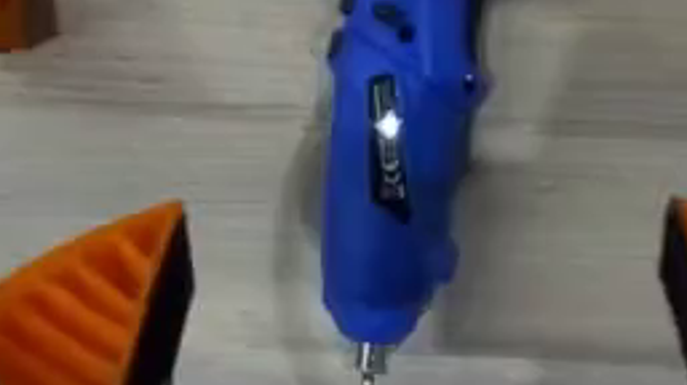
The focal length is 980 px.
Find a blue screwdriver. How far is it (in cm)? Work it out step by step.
Location: (402, 89)
Edges: (329, 66), (484, 75)
Size in pixels = √((484 - 329)² + (75 - 66)²) = 155 px
Actual size ≈ 5.4 cm
Depth = focal length × actual size / size in pixels = 980 × 5.4 / 155 = 34.1 cm
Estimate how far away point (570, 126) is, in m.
0.370
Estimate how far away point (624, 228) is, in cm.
37.4
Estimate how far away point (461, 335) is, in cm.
38.2
